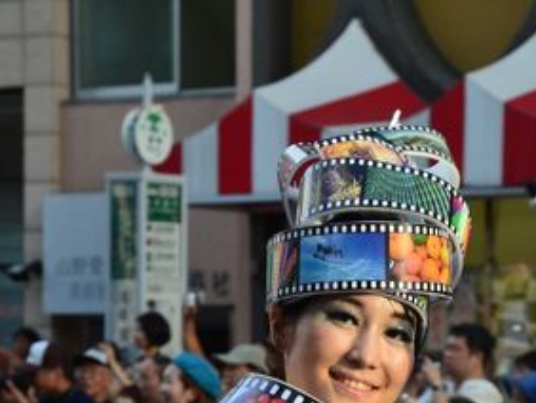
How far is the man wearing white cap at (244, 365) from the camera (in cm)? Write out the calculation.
Endpoints: (220, 373), (267, 351)
True size ~ 24.4 cm
Size in the image = sqrt((267 - 220)**2 + (373 - 351)**2) = 52 px
Focal length ~ 2320 px
Distance from the camera = focal length * true size / size in the image = 2320 * 24.4 / 52 = 1088.6 cm
